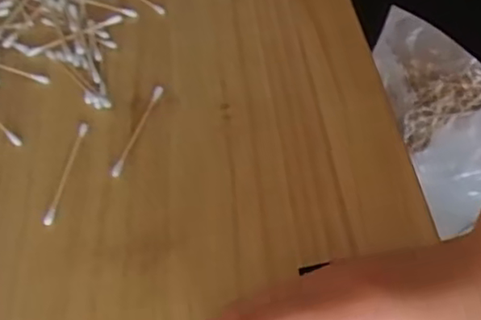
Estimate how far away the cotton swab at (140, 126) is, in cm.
38.2
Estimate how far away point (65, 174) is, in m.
0.36
